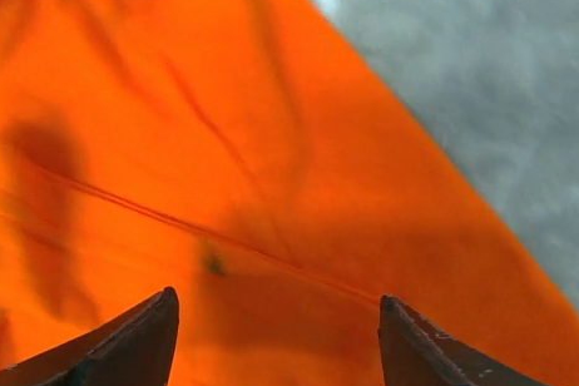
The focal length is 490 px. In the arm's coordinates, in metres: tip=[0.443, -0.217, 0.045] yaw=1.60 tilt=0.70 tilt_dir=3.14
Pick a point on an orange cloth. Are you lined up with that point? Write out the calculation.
Orange cloth: at (177, 129)
Going straight down, the gripper lands at: (278, 286)
Offset right in the picture: about -0.032 m
Offset up in the picture: about 0.052 m
Picture right, in the arm's axes = (cos(yaw), sin(yaw)) = (cos(1.60), sin(1.60)) = (-0.029, 1.000)
Picture up, in the arm's axes = (-sin(yaw), cos(yaw)) = (-1.000, -0.029)
Move = offset right * picture right + offset up * picture up = -0.032 * (-0.029, 1.000) + 0.052 * (-1.000, -0.029) = (-0.051, -0.034) m
Goal = tip + move = (0.443, -0.217) + (-0.051, -0.034) = (0.392, -0.251) m
Length of the move = sqrt((-0.051)^2 + (-0.034)^2) = 0.061 m
Lined up (within 0.02 m)? 0.061 >= 0.02, so no
